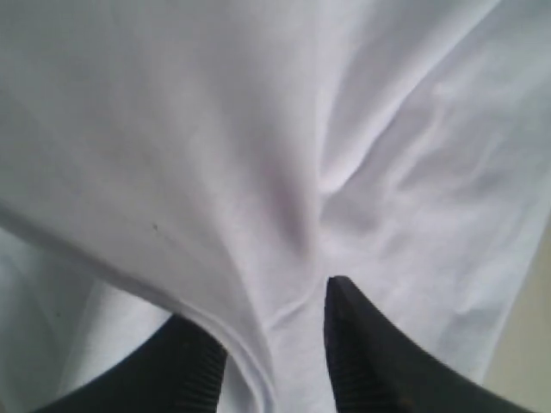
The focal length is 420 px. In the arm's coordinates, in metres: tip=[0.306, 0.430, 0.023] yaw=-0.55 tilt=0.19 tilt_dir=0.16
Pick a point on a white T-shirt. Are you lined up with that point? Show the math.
White T-shirt: at (219, 157)
Going straight down, the gripper lands at: (262, 257)
Error right in the image: about -0.016 m
Error up in the image: about 0.037 m
Image right, in the arm's axes = (cos(yaw), sin(yaw)) = (cos(-0.55), sin(-0.55)) = (0.853, -0.523)
Image up, in the arm's axes = (-sin(yaw), cos(yaw)) = (0.523, 0.853)
Move = error right * image right + error up * image up = -0.016 * (0.853, -0.523) + 0.037 * (0.523, 0.853) = (0.006, 0.040) m
New position = tip + move = (0.306, 0.430) + (0.006, 0.040) = (0.312, 0.470) m
Length of the move = sqrt(0.006^2 + 0.040^2) = 0.040 m
Lined up (within 0.02 m)? 0.040 >= 0.02, so no
